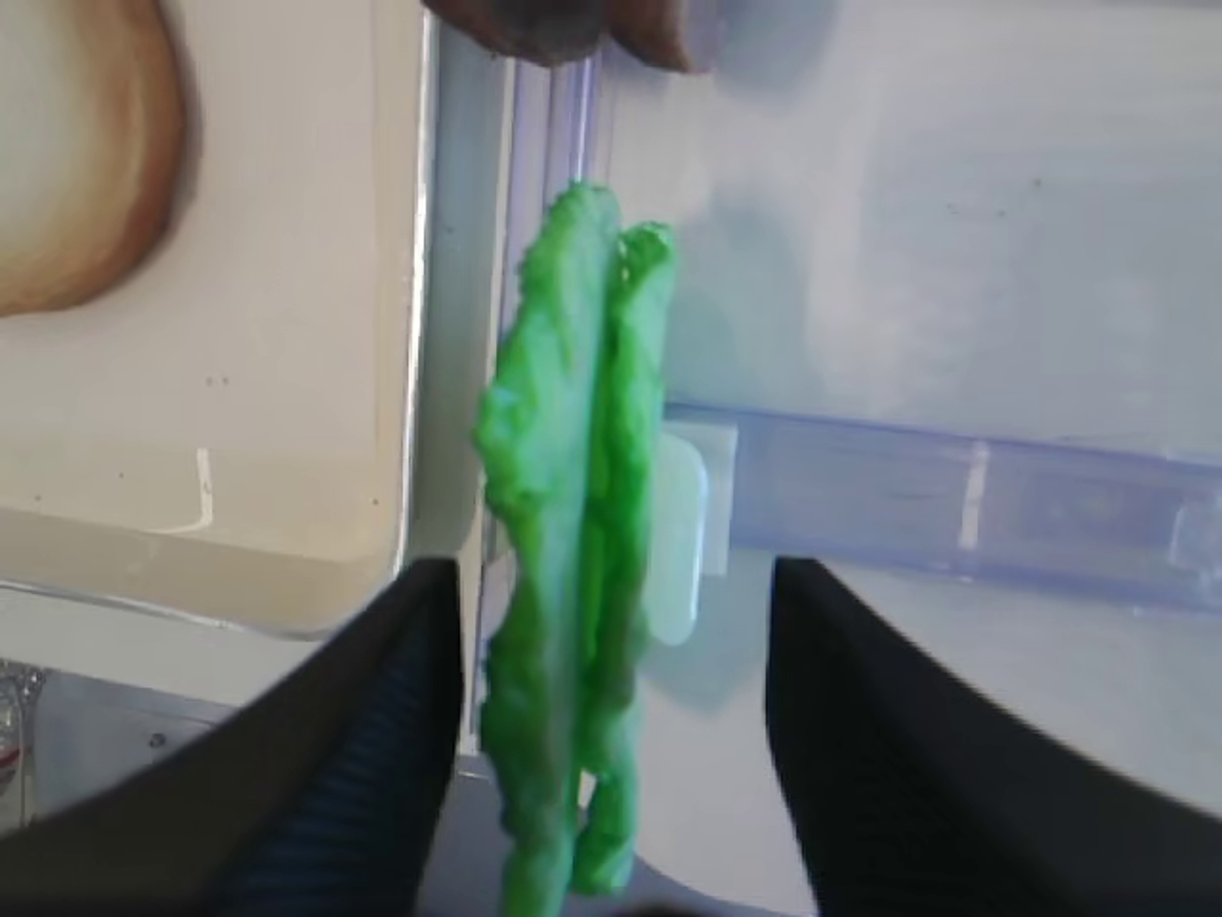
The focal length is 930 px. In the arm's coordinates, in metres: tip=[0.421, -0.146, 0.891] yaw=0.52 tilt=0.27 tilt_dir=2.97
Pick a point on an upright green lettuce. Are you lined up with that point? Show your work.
Upright green lettuce: at (571, 554)
Spot straight below the gripper: (615, 686)
Gap right in the image ≈ -0.005 m
Gap up in the image ≈ 0.018 m
Image right, in the arm's axes = (cos(yaw), sin(yaw)) = (cos(0.52), sin(0.52)) = (0.868, 0.497)
Image up, in the arm's axes = (-sin(yaw), cos(yaw)) = (-0.497, 0.868)
Move = gap right × image right + gap up × image up = -0.005 × (0.868, 0.497) + 0.018 × (-0.497, 0.868) = (-0.013, 0.013) m
New position = tip + move = (0.421, -0.146) + (-0.013, 0.013) = (0.408, -0.133) m
Distance to move = √((-0.013)² + 0.013²) = 0.018 m
Lined up (within 0.02 m)? 0.018 < 0.02, so yes
